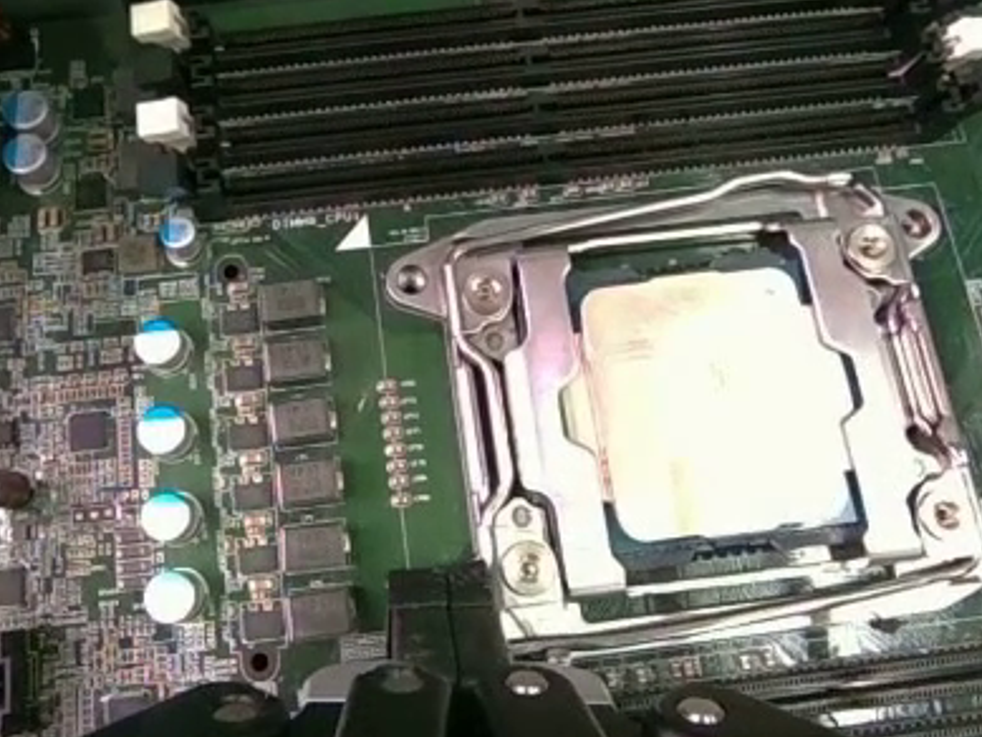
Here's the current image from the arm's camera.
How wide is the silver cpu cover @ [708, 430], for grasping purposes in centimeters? 8.2 cm
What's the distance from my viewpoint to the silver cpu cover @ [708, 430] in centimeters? 16.5 cm
